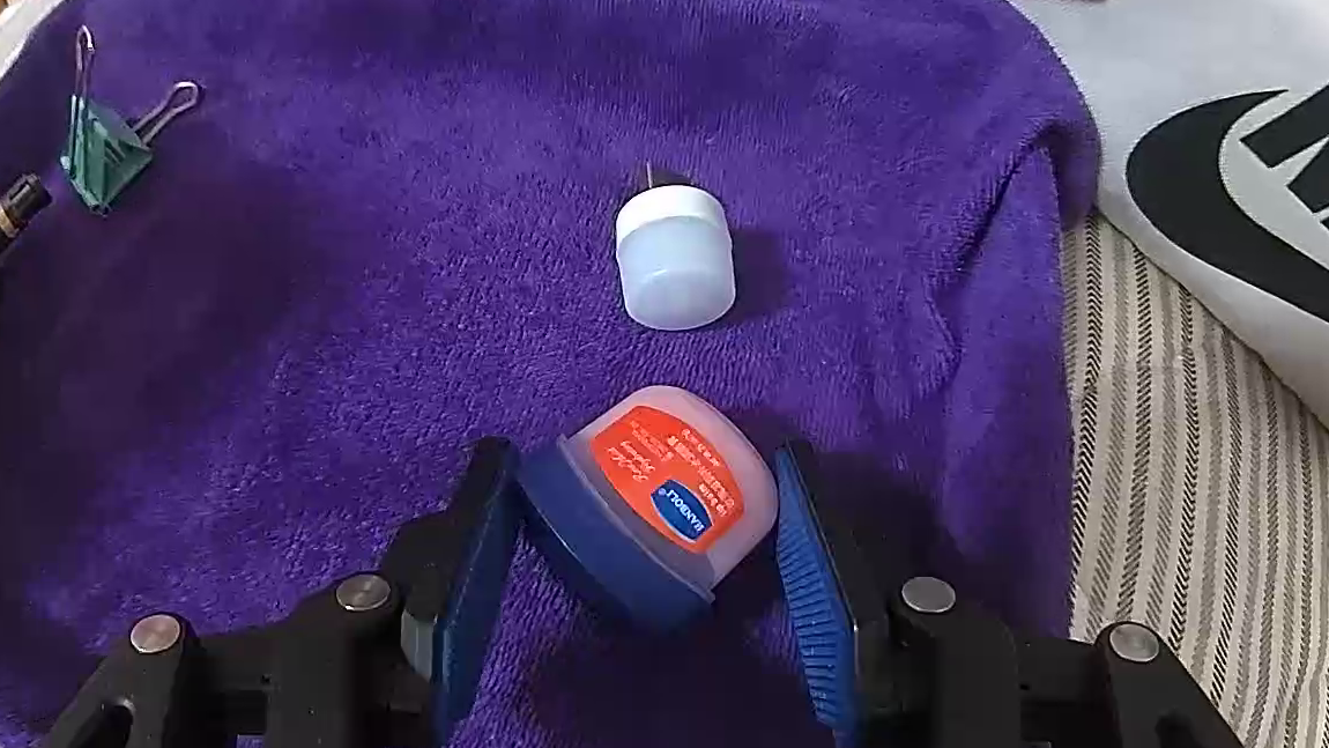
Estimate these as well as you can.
small white bottle in frame:
yes
small jelly jar in view:
yes
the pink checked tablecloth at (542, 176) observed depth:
can't see any pink checked tablecloth
